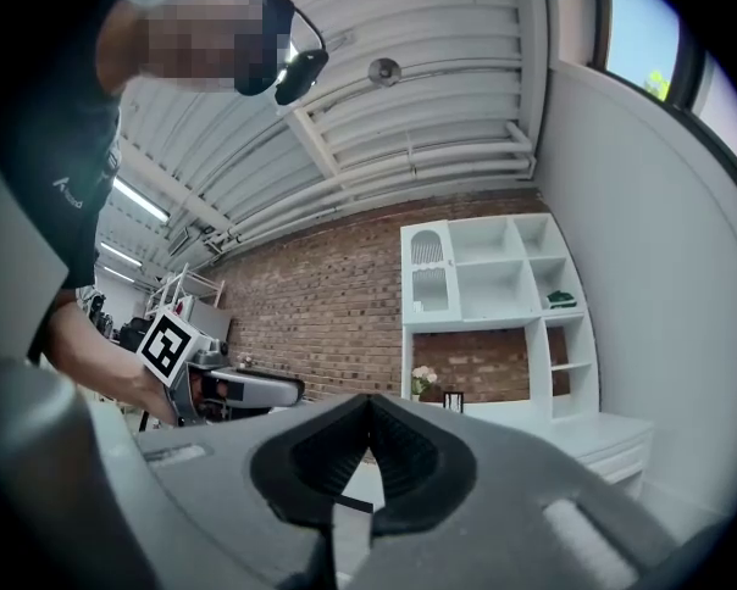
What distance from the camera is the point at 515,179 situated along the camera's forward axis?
1350mm

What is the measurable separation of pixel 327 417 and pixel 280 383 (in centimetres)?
13.8

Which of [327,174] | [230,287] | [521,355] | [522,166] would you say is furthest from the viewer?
[230,287]

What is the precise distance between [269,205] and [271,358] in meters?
2.034

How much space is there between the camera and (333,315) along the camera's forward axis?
60.52 inches

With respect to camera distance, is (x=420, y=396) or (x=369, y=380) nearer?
(x=420, y=396)

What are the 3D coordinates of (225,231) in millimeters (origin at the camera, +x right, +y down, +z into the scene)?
(-2309, -1040, 2461)

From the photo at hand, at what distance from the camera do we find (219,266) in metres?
2.841

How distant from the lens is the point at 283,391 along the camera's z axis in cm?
17.8

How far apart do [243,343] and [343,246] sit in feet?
5.152

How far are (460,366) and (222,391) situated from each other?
1212mm

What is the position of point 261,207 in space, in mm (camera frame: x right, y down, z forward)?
(-1525, -1250, 2291)

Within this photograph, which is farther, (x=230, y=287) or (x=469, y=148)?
(x=230, y=287)

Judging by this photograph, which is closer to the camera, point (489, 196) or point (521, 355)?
point (521, 355)

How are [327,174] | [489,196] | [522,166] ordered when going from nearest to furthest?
[522,166] < [489,196] < [327,174]

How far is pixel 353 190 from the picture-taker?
5.331 feet

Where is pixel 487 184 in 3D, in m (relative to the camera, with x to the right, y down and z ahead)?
(1.146, -1.081, 1.444)

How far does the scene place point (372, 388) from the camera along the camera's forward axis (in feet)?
3.945

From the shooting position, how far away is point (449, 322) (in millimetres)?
896

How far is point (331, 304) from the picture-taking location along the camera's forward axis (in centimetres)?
158.6

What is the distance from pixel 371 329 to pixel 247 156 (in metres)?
2.296

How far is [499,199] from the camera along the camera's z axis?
4.520ft

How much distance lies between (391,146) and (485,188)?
3.319 feet
